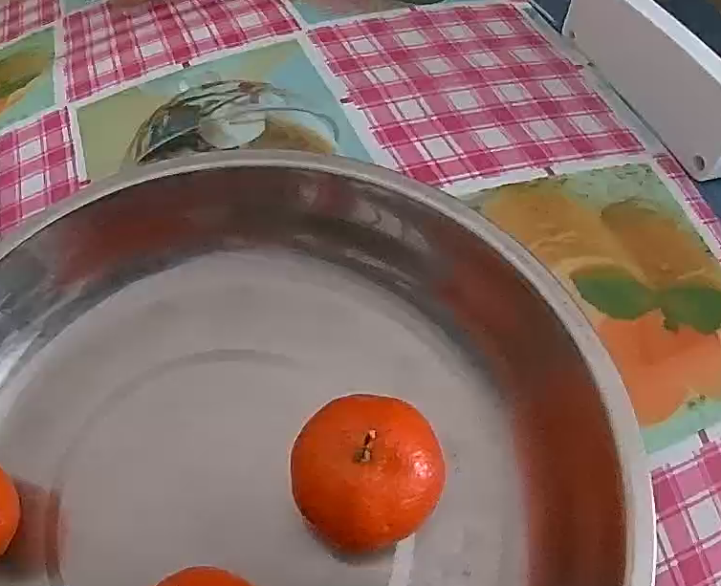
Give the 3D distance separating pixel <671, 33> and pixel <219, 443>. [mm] Approximately 268 millimetres.
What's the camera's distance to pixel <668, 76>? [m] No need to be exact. Its depth is about 0.24 metres.
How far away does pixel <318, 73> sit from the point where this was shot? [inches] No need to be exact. 11 inches.
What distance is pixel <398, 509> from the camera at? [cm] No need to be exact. Close to 13 centimetres.
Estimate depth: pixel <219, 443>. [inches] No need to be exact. Close to 7 inches.
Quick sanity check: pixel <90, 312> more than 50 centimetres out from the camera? No.
